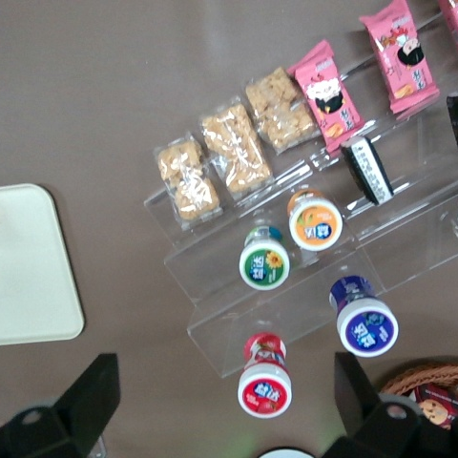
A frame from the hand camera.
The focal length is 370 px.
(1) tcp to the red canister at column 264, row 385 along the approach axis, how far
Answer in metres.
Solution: 0.200
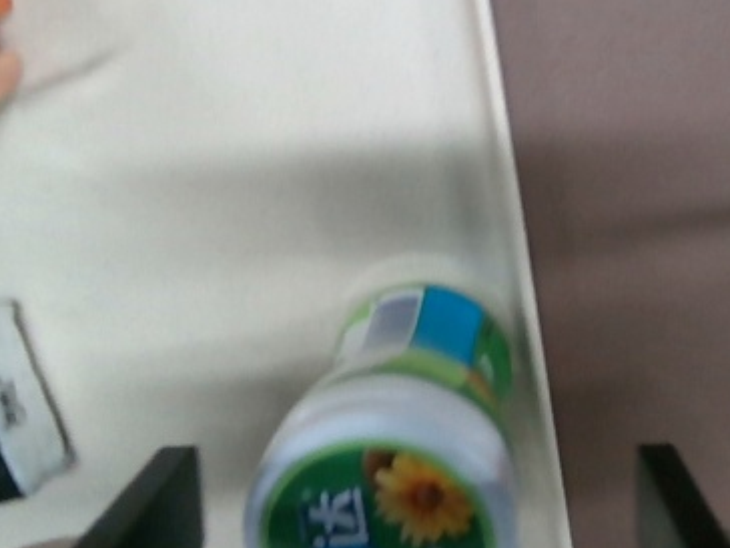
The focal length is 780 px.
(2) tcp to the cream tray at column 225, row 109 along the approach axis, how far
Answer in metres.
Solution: 0.071
